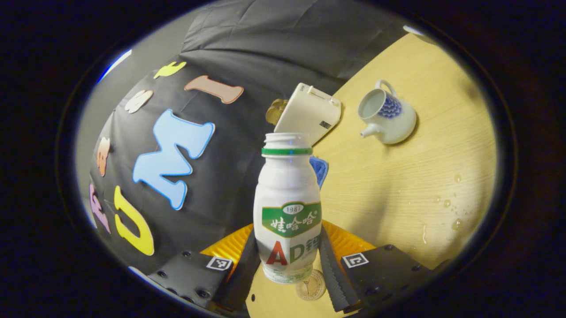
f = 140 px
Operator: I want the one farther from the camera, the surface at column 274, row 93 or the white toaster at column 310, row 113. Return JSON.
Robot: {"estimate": "surface at column 274, row 93"}
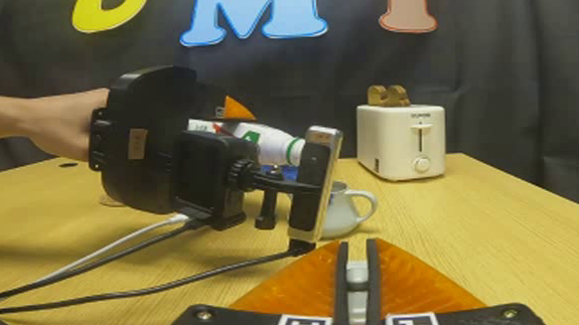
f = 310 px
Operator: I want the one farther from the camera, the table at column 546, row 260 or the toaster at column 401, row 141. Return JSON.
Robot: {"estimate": "toaster"}
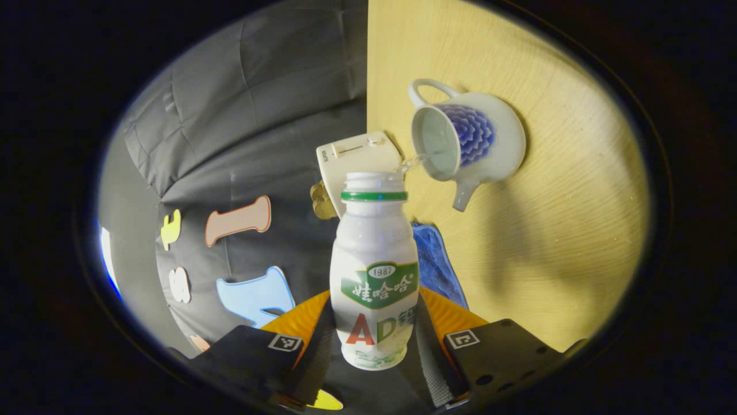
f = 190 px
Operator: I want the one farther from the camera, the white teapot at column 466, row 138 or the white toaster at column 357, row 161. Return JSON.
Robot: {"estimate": "white toaster"}
